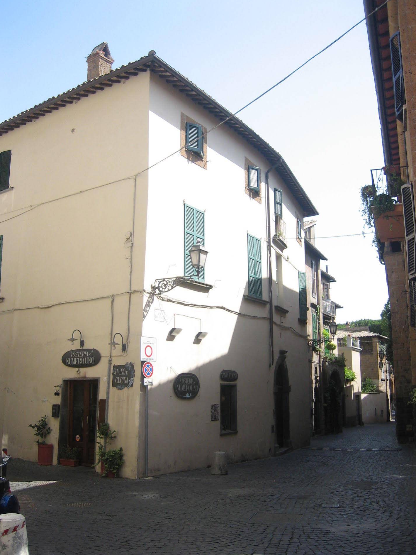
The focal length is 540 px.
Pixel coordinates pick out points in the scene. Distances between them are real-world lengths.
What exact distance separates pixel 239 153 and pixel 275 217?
10.5 ft

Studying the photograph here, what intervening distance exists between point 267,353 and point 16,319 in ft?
25.4

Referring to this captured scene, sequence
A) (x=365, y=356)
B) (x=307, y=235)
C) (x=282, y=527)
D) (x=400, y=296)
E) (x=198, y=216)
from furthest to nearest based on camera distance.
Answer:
(x=365, y=356) → (x=307, y=235) → (x=400, y=296) → (x=198, y=216) → (x=282, y=527)

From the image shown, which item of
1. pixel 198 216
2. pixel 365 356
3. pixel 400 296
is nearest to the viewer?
pixel 198 216

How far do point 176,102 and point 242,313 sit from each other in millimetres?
6162

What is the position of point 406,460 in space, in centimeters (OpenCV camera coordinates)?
(528, 488, 1434)

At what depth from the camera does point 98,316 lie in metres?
12.5

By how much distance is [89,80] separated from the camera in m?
13.4

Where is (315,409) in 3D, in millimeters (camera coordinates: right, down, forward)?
(5204, 6360, 26037)

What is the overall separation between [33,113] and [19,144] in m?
1.22

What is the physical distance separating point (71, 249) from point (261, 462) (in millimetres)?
7833

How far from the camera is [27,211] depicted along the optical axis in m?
15.0

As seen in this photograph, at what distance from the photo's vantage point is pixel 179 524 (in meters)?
7.24

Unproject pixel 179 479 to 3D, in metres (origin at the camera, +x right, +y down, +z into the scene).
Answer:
(-0.60, 4.19, 11.15)

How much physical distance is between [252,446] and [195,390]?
3.77 m

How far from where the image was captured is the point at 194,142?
1407 cm

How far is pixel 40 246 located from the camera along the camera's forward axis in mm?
14487

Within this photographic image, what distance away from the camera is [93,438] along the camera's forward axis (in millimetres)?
12435

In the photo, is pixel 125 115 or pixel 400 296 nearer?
pixel 125 115

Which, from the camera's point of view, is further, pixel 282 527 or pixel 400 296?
pixel 400 296

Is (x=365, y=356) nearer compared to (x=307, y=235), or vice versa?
(x=307, y=235)

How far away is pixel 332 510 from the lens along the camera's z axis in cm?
810

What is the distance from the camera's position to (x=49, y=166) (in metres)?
14.6
